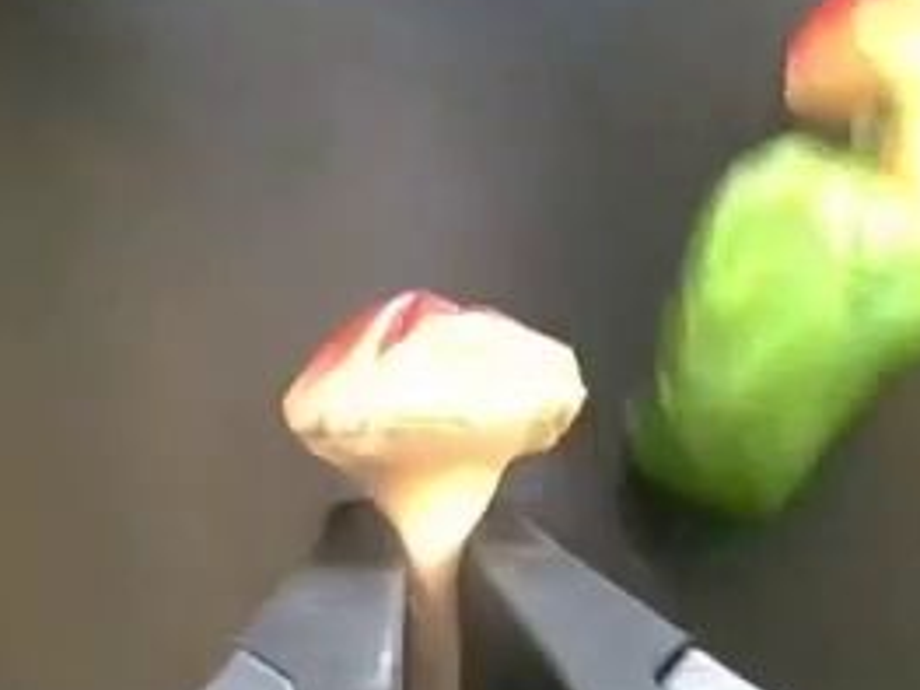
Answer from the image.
- The green pod at <820, 302> — how wide is it in reality in cm?
= 2.4
- longest dimension the green pod at <820, 302>
Use cm.
= 4.0
- What depth would a depth sensor at the camera report for the mushroom at <439, 390> in cm?
= 10.4
